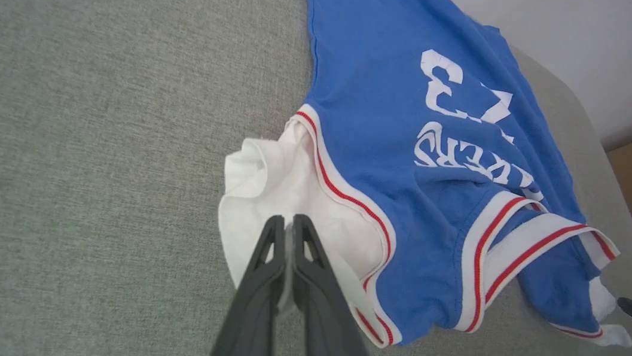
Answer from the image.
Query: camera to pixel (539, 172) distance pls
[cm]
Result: ~30.7 cm
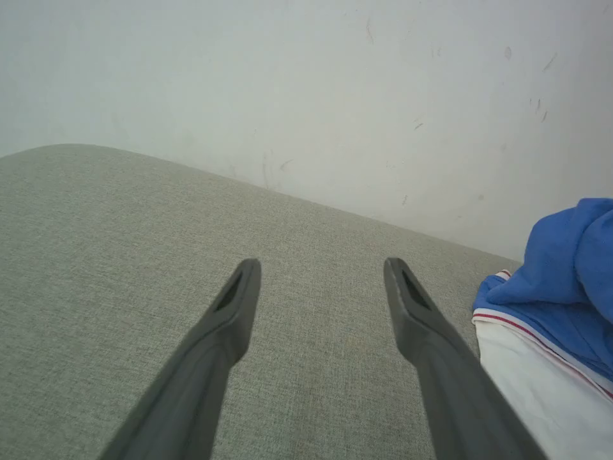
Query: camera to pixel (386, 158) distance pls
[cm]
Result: ~53.2 cm
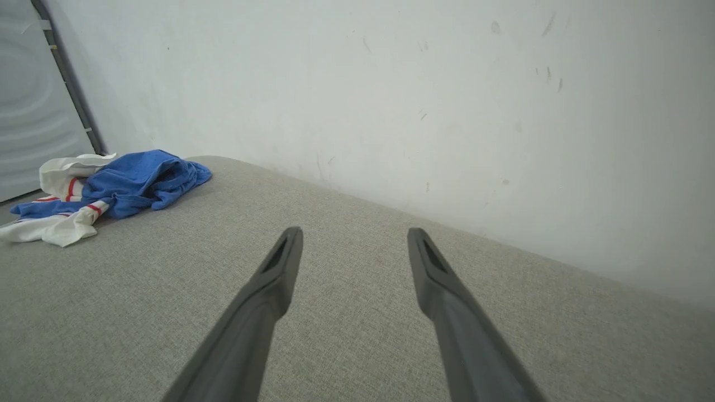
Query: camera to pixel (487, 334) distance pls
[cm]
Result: ~6.3 cm
